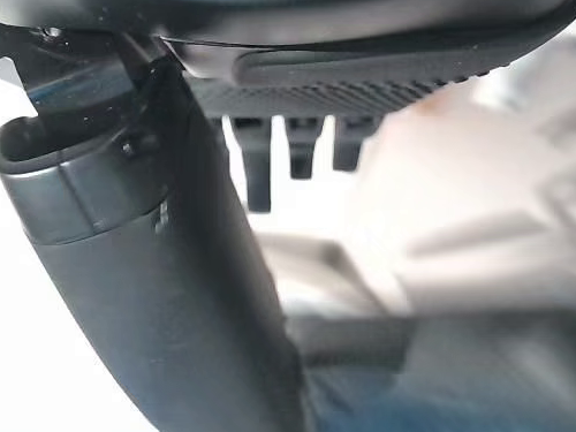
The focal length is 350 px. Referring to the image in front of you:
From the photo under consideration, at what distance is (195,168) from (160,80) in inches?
0.65

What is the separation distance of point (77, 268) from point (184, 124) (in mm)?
32

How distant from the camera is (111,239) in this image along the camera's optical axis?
5.7 centimetres

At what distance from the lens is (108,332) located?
0.07 metres

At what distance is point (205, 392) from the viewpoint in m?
0.07

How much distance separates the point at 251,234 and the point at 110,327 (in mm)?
37

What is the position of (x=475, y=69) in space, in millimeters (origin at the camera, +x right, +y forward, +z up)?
(36, 71, 28)

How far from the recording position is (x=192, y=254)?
0.07m

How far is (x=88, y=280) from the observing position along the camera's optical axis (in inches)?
2.36

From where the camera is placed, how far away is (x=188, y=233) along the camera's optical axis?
2.52 inches

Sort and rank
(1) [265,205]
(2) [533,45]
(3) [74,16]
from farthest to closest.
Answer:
(1) [265,205], (2) [533,45], (3) [74,16]

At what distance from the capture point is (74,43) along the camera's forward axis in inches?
2.02

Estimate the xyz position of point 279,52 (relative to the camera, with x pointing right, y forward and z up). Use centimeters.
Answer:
(-0.2, 6.0, 2.8)

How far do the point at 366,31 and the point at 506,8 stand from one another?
0.02m

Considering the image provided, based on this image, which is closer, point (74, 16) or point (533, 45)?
point (74, 16)

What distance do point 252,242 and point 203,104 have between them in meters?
0.04

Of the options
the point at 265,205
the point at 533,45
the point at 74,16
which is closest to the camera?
the point at 74,16

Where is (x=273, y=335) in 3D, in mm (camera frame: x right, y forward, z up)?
(-4, 85, -30)

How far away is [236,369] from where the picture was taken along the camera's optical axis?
77 mm

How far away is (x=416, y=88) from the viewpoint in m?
0.08
